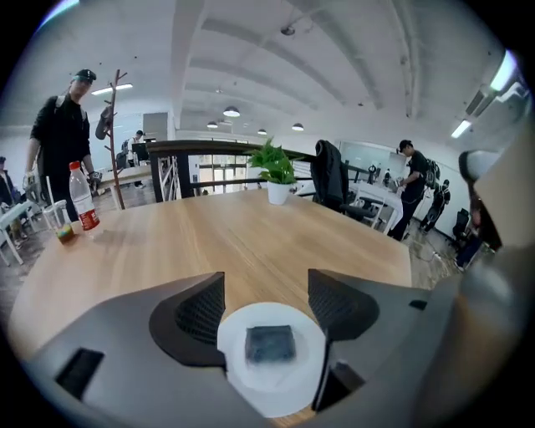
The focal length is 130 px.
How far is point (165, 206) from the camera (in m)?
0.443
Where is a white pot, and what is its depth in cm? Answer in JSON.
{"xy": [277, 192], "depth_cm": 54.3}
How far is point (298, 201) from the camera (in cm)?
64.8
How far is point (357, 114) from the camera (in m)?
3.949
